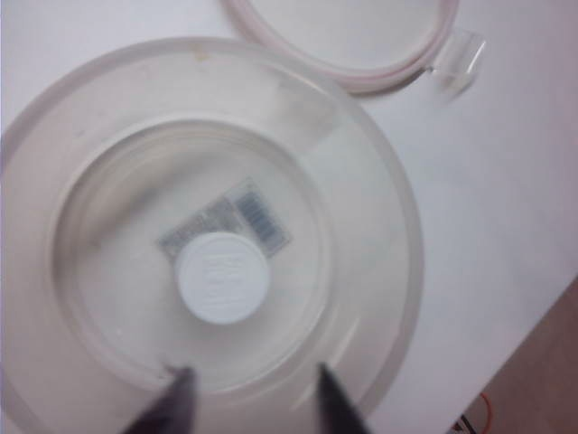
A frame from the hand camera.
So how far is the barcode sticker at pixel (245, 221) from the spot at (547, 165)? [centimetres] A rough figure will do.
The straight-line distance between the barcode sticker at pixel (245, 221) and the spot at (547, 165) is 21 centimetres.
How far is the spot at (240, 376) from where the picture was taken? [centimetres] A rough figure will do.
The z-distance from the camera to the spot at (240, 376) is 21 centimetres.
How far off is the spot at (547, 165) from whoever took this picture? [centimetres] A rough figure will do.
The spot at (547, 165) appears at a camera distance of 28 centimetres.
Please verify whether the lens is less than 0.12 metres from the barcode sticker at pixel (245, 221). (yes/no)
no
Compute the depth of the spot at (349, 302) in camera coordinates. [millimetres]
The spot at (349, 302) has a depth from the camera of 230 millimetres.
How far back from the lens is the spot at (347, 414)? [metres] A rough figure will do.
The depth of the spot at (347, 414) is 0.08 metres.
